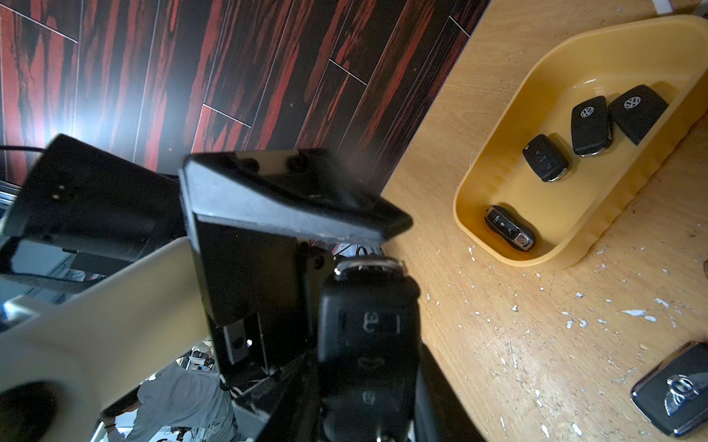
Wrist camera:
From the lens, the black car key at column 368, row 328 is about 75 mm away.
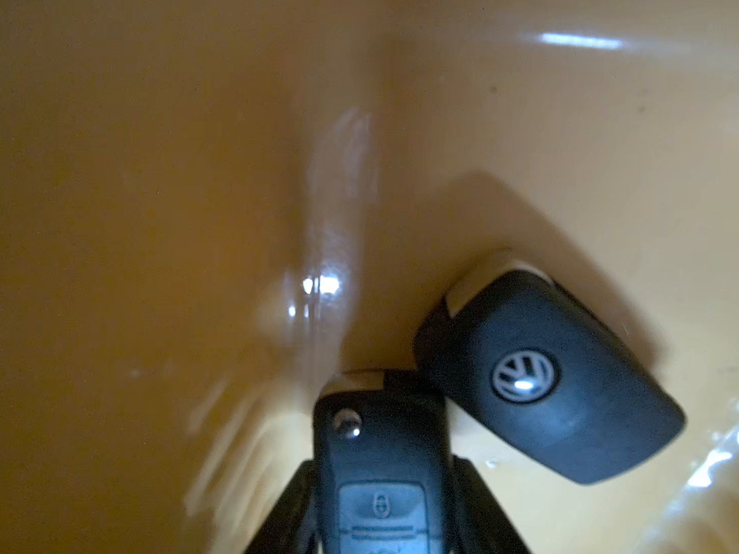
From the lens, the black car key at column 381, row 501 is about 78 mm away.
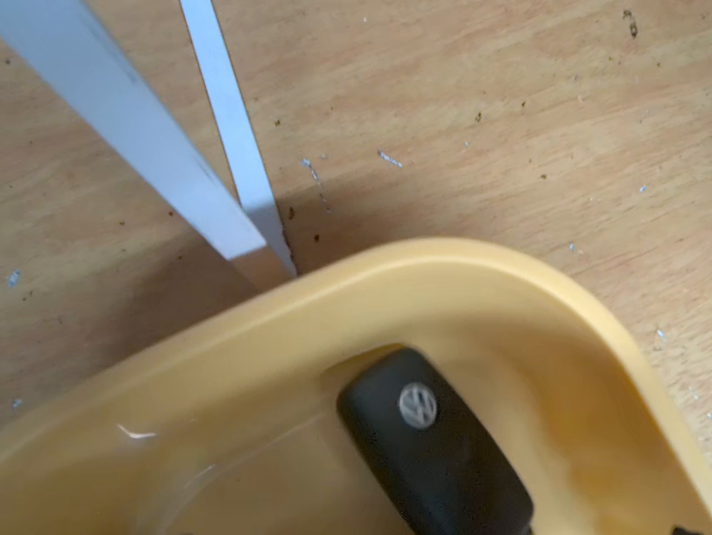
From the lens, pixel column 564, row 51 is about 193 mm away.
